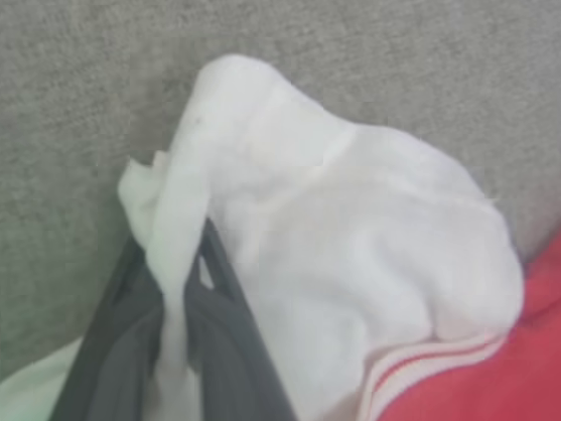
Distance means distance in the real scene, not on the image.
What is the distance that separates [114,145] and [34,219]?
22 mm

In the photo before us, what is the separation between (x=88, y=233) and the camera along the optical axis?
0.099 meters

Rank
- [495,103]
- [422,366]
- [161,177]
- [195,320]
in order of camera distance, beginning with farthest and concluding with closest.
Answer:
[495,103] → [422,366] → [161,177] → [195,320]

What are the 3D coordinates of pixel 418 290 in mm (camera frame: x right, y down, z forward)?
(34, 20, 132)

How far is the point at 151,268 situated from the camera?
0.280 ft

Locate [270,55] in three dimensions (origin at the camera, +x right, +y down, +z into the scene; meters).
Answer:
(-0.003, -0.037, 0.119)

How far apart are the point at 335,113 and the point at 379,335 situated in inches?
2.21

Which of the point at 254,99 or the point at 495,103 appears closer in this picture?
the point at 254,99

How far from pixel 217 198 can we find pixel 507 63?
0.108m

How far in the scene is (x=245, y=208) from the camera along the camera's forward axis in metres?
0.111

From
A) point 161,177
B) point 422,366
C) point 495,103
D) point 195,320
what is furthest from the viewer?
point 495,103

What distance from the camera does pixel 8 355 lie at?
0.301 feet

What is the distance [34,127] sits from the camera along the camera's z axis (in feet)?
0.303

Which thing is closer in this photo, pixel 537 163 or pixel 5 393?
pixel 5 393

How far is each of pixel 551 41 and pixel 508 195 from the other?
0.178ft

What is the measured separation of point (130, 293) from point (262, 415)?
3.0 cm

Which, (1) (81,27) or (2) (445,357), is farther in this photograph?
(2) (445,357)

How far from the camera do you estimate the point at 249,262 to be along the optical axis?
0.363 ft

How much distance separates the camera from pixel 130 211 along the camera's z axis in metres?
0.097

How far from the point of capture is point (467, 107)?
154 mm

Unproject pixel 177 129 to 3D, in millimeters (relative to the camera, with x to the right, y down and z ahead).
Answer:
(-21, -17, 100)

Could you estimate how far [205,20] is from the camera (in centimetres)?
11.0
